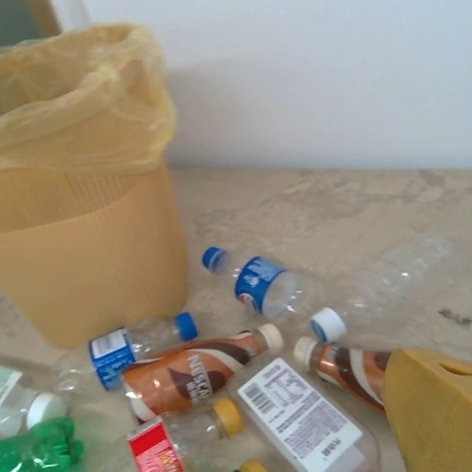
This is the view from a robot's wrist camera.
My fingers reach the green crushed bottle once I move 11.8 cm to the left, 27.0 cm down and 16.0 cm forward.
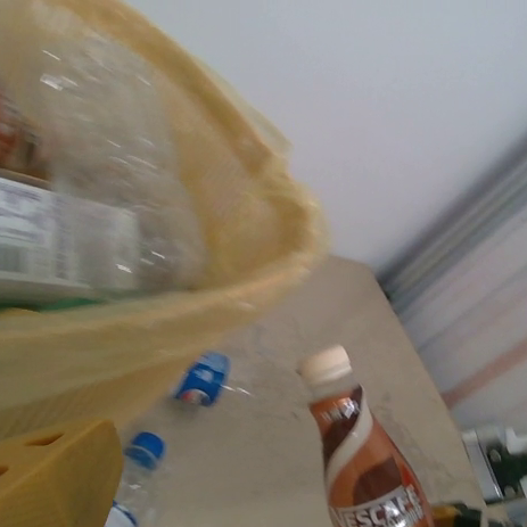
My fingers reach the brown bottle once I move 2.8 cm to the right, 15.7 cm down and 9.8 cm forward.
